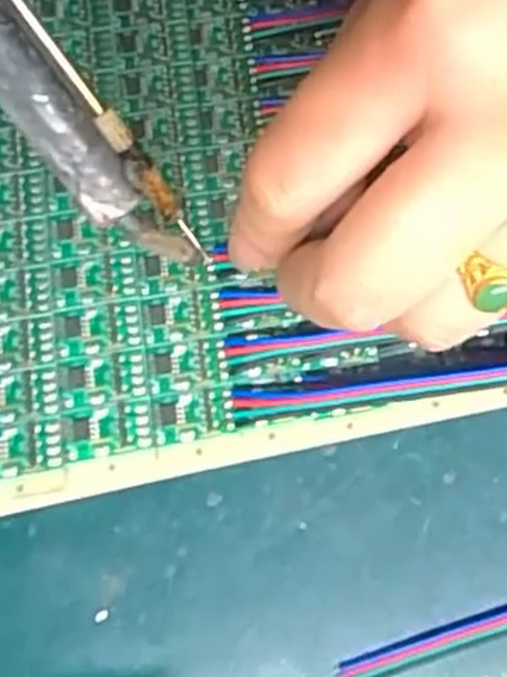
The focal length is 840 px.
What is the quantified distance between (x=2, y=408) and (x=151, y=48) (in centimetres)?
9.7

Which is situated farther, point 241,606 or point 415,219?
point 241,606

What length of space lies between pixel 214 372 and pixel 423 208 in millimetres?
88

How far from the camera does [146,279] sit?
0.216 m

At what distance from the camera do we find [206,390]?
21.4 centimetres

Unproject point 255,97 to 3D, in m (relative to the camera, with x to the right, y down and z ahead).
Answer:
(0.001, -0.065, 0.218)

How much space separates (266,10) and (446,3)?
0.105 metres

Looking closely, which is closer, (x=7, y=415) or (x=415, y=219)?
(x=415, y=219)

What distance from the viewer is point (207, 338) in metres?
0.215

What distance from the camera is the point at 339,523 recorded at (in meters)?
0.226

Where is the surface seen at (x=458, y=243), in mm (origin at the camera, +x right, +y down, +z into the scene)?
(37, -17, 146)

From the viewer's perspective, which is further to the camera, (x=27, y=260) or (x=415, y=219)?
(x=27, y=260)

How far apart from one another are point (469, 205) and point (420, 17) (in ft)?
0.109

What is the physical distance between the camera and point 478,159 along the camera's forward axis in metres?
0.132

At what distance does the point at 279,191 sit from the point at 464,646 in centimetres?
13.1

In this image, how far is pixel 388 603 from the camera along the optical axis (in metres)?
0.224

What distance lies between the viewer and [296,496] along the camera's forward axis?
229 mm

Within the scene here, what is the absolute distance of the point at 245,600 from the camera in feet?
0.753

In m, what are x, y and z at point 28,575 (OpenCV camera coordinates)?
(-0.055, 0.057, 0.237)

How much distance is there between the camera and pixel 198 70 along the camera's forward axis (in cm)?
22.0
